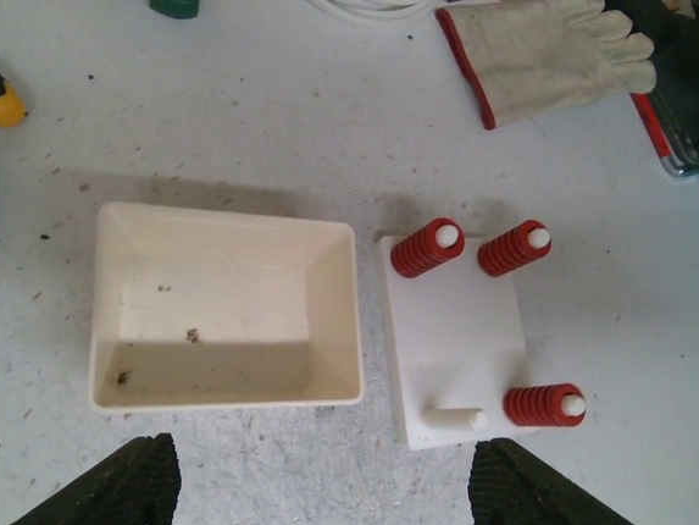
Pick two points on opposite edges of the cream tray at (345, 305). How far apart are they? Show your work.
Real span ≈ 14.3 cm
Opposite edges: (93, 307), (358, 307)
Apparent span = 358 − 93 = 265 px
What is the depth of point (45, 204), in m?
0.303
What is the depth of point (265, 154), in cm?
36.6
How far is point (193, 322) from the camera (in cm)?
31.5
